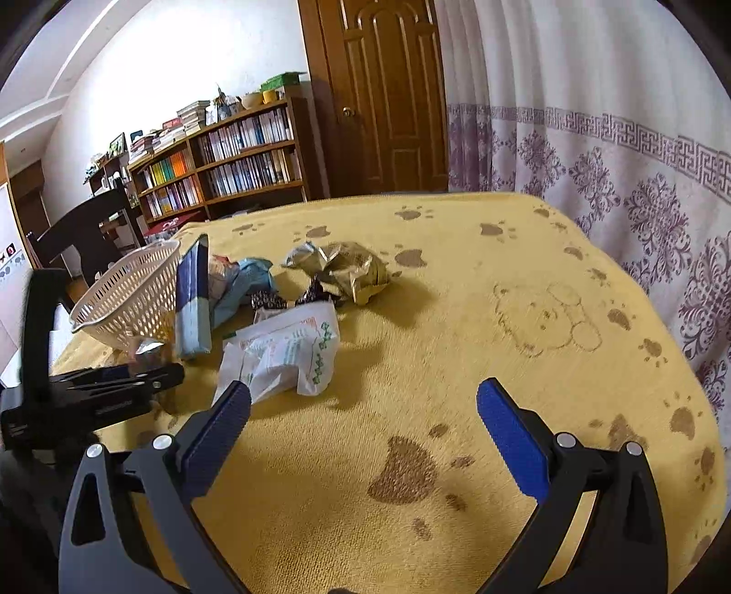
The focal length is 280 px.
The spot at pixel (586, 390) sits 15.6 centimeters from the camera.
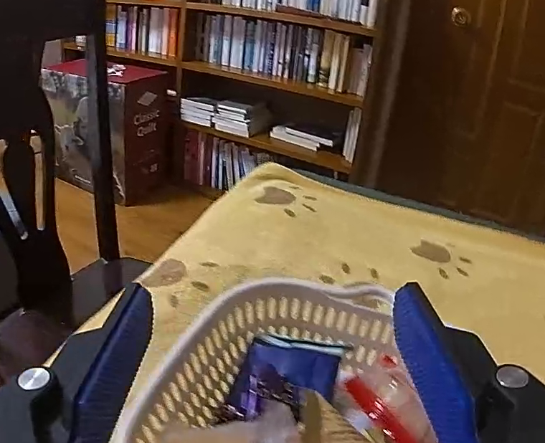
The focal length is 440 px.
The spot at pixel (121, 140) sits 166.0 centimeters from the camera.
